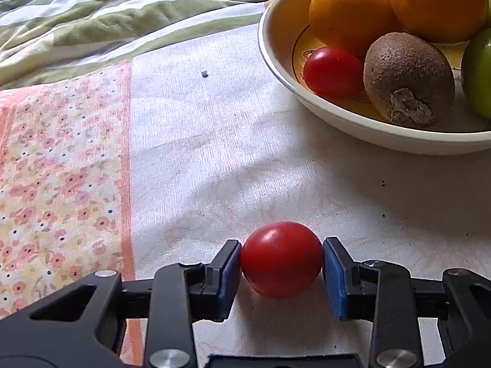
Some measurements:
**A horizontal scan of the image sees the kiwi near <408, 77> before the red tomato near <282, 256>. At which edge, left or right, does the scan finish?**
left

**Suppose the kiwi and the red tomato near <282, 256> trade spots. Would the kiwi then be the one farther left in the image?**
yes

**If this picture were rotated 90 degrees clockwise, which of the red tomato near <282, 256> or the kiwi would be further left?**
the red tomato

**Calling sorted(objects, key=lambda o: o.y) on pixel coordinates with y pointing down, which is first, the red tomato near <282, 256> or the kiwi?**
the kiwi

